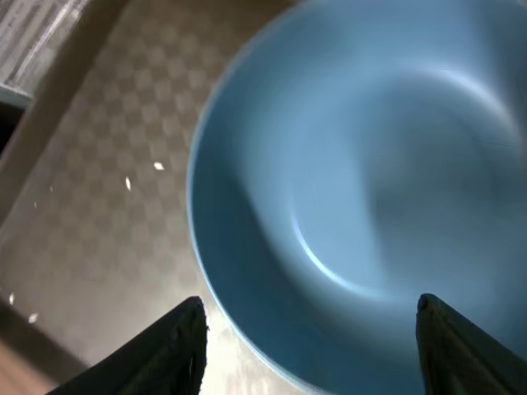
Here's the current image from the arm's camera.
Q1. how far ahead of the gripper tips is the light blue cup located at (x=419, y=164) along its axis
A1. 12.4 centimetres

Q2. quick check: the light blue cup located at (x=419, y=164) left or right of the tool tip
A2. right

